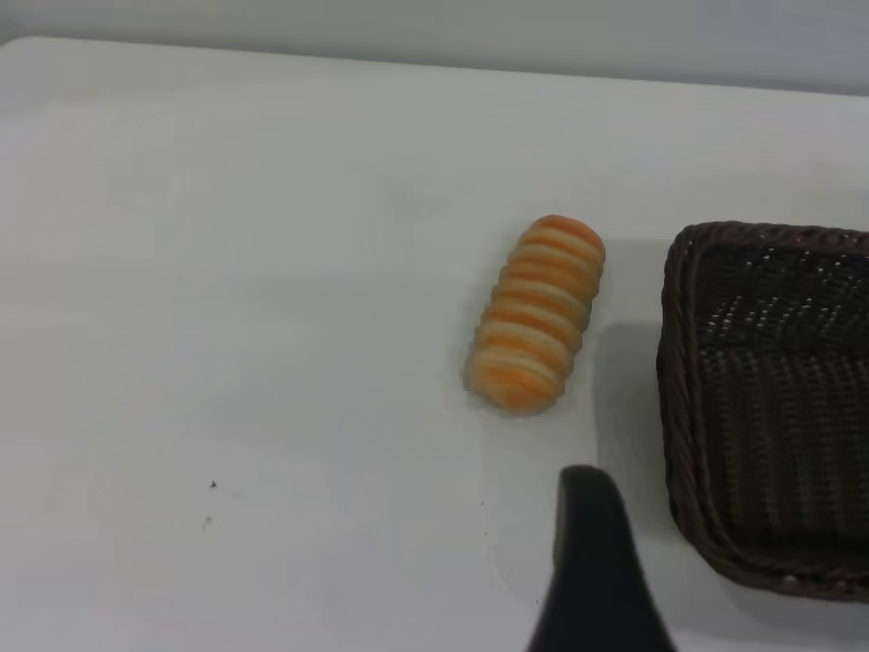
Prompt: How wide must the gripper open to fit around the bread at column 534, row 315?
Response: 6.5 cm.

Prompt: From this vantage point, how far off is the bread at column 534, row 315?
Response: 51.1 cm.

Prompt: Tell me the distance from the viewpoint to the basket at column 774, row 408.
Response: 52.8 cm.

